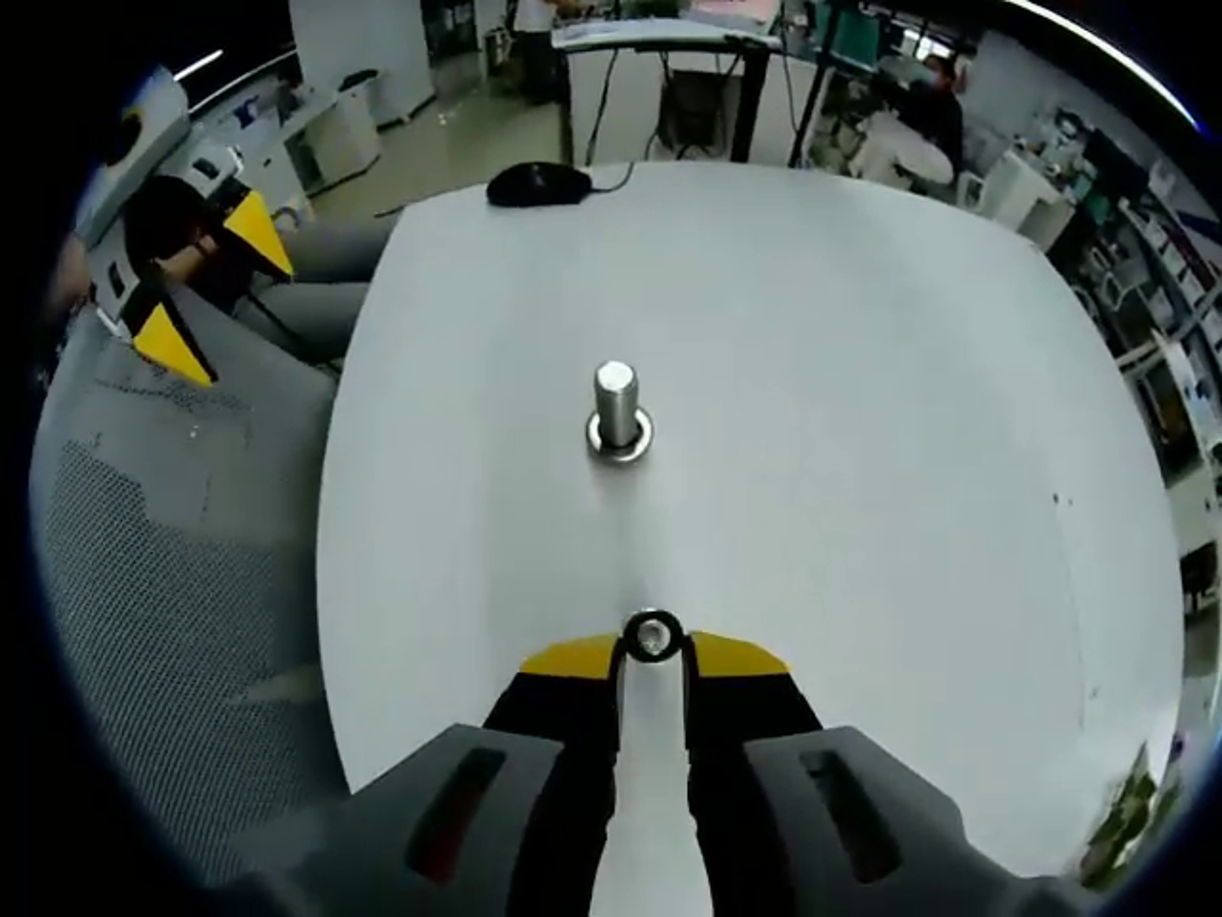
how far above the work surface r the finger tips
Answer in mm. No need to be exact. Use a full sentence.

The tool tip's height over the work surface is 66 millimeters.

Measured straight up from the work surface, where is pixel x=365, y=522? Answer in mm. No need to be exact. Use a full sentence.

Relative to the work surface, the height of pixel x=365, y=522 is 0 millimeters.

